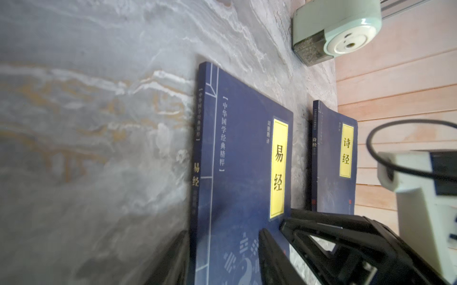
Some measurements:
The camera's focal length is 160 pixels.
Operator: The pale green sharpener would end up on which side, right or left, if the picture were turned through 180°?
Robot: Left
Operator: Which of the navy book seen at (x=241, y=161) or the pale green sharpener would a wiper moving downward from the image's top border reach sooner?
Robot: The pale green sharpener
Operator: In a horizontally flipped copy of this photo, is the pale green sharpener to the left or right of the navy book?
Robot: Left
Operator: Relative to the pale green sharpener, does the navy book belong to the foreground or the background of the shot?
Robot: The foreground
